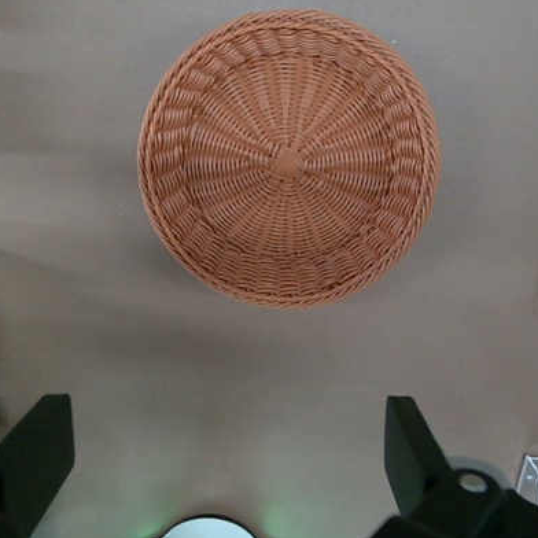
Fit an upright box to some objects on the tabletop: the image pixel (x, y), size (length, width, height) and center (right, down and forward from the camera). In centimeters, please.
- brown wicker basket: [287, 158]; [28.2, 28.0, 5.8]; [1.9, -10.7, 53.8] cm

